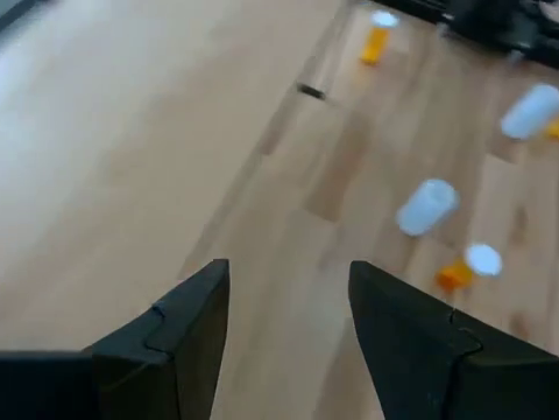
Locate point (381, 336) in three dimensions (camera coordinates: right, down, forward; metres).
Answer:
(0.023, 0.029, 0.087)

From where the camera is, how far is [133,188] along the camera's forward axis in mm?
214

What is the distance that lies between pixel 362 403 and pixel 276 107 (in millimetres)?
248

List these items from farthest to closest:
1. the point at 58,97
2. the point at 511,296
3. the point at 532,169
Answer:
the point at 532,169 → the point at 511,296 → the point at 58,97

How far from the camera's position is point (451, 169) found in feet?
1.440

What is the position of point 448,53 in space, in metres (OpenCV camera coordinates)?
(0.234, -0.217, 0.532)

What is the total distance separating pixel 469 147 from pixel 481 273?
196 mm

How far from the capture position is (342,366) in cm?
32.6

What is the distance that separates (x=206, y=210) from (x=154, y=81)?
0.105m

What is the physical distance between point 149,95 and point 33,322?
0.501 ft

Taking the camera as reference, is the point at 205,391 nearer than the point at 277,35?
Yes

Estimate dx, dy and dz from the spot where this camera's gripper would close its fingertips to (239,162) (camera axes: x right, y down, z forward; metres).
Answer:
(-0.030, -0.049, 0.122)

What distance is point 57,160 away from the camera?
0.216m

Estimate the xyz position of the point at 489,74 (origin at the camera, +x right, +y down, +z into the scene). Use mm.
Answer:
(284, -184, 521)

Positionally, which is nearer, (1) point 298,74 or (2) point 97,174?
(2) point 97,174

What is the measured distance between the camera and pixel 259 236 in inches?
14.62

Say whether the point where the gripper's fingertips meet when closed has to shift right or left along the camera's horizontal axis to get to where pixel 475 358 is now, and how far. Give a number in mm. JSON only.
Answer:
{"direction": "right", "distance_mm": 25}

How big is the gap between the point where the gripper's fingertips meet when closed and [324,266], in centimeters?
26.1

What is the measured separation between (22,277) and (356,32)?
506 millimetres

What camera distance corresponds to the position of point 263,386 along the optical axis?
0.310 m

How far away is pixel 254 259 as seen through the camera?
1.181 feet

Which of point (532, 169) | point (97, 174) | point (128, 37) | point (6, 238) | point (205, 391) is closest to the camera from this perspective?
point (205, 391)

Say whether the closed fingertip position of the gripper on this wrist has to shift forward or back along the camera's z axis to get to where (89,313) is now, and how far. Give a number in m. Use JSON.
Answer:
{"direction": "forward", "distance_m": 0.070}

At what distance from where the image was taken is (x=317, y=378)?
319 millimetres

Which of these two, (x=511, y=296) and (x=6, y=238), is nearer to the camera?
(x=6, y=238)

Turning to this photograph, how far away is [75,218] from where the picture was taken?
0.201 meters

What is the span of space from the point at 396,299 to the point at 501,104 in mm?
515
